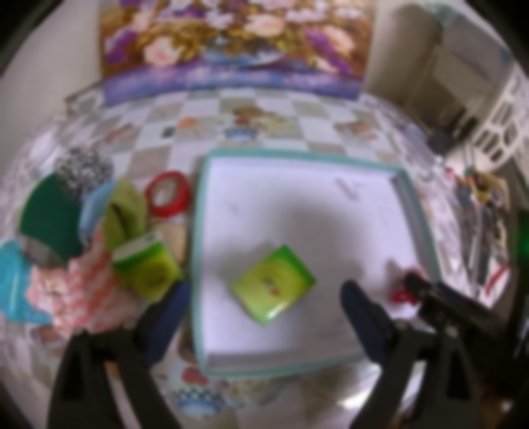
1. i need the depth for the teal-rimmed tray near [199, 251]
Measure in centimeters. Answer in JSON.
{"answer_cm": 17}
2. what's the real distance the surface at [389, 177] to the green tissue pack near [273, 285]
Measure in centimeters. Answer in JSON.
{"answer_cm": 25}
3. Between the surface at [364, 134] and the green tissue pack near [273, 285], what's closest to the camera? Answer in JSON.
{"answer": "green tissue pack near [273, 285]"}
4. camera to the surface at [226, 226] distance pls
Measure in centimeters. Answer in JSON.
{"answer_cm": 21}
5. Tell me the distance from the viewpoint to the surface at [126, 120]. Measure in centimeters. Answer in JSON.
{"answer_cm": 28}
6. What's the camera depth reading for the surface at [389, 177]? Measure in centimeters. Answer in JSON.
{"answer_cm": 27}
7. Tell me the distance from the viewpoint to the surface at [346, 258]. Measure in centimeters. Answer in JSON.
{"answer_cm": 21}
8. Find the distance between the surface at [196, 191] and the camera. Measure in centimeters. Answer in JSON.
{"answer_cm": 23}
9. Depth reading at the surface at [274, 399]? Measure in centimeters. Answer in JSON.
{"answer_cm": 14}
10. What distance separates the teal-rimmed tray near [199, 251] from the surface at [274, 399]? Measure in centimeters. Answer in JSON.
{"answer_cm": 16}
